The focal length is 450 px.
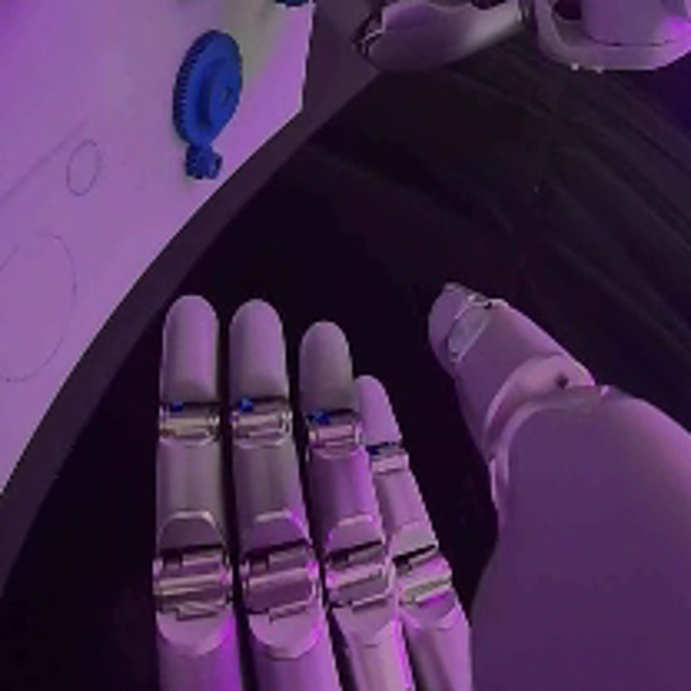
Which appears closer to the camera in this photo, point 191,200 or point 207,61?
point 207,61

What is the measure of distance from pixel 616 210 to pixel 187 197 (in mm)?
1288

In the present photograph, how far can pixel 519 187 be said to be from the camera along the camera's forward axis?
3.507 ft

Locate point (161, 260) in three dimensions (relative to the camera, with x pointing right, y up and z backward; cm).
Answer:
(-13.9, 5.3, -33.8)

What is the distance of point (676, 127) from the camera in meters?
2.42

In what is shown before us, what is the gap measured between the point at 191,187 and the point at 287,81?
0.425 feet

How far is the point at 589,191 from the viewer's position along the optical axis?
121.7 cm

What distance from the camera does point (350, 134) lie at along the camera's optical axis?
967 mm

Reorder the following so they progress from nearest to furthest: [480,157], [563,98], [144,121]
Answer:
[144,121] < [480,157] < [563,98]

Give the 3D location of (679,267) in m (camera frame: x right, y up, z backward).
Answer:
(1.015, 0.253, -1.159)

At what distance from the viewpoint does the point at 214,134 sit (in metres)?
0.31

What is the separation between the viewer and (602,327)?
84.5cm

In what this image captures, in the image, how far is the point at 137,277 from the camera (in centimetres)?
31.2

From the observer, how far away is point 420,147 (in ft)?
3.38

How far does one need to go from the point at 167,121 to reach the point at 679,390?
39.52 inches

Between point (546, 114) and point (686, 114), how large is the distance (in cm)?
226.3

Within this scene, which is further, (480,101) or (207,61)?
(480,101)

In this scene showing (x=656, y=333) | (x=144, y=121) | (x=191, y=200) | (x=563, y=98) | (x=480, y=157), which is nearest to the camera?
(x=144, y=121)

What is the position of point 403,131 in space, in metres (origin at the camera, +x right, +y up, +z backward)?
(0.116, 0.409, -1.054)

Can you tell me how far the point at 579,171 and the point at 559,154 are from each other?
0.249 ft

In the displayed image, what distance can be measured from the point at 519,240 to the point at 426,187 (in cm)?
21.9

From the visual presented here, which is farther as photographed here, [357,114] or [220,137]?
[357,114]

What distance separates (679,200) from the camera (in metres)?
1.53
